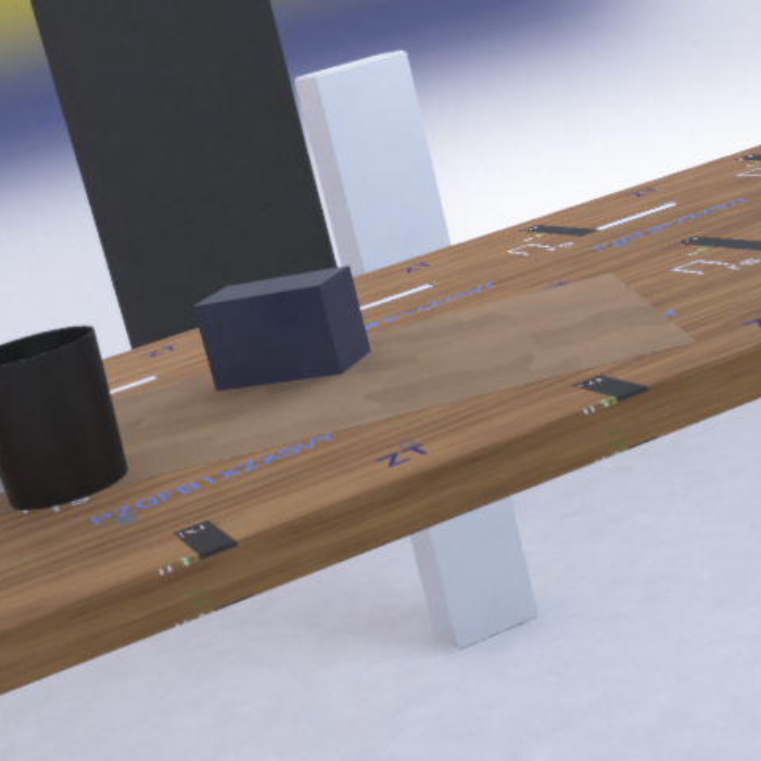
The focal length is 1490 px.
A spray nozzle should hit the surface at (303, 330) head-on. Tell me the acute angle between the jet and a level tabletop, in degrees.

0

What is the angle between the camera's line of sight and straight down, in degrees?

76

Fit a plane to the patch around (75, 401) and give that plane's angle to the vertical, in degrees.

3

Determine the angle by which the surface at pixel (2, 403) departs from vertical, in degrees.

3

